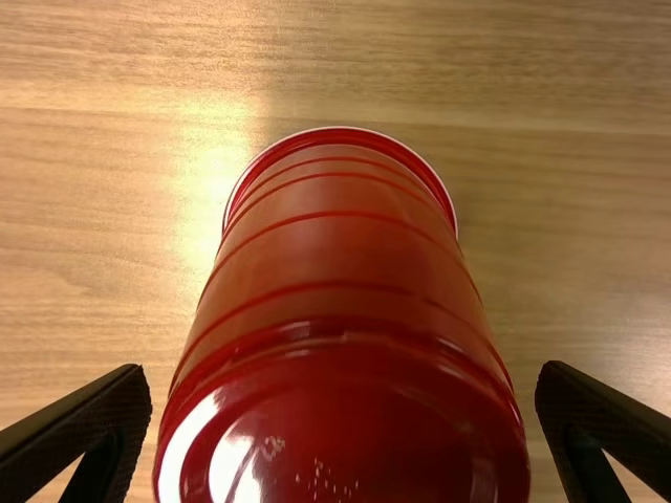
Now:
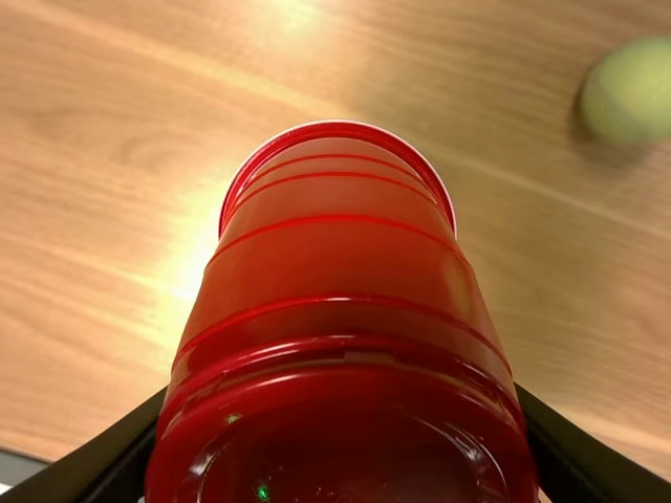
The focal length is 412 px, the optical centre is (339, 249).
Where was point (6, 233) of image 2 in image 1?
out of view
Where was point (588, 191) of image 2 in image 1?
[515, 92]
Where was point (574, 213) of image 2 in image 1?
[496, 143]
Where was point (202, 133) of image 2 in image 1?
out of view
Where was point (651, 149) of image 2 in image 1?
out of view
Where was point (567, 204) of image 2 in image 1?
[479, 131]
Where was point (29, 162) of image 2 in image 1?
out of view
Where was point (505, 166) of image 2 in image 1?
[333, 93]
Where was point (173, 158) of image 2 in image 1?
out of view
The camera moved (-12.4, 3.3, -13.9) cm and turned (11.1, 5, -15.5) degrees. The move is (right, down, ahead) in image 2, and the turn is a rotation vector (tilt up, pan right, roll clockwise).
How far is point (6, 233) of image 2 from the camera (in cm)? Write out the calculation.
Same point in image 1: out of view, so can't triangulate
Depth: about 29.9 cm
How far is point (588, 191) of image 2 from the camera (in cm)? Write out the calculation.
Same point in image 1: (515, 92)
Lens distortion: small
Corrected for the turn = (515, 92) rotated by (-11.1, -5, 15.5) degrees = (490, 224)
Disparity in x = 490 - 588 = -98 px
Pixels from centre = 490 - 339 = 151 px
Depth = (focal length * move right - pixels from centre * move ahead) / disparity = (412 * (-12.4) - 151 * (-13.9)) / (-98) = (-5108.8 - (-2098.9)) / (-98) = -3009.9 / (-98) = 30.7 cm
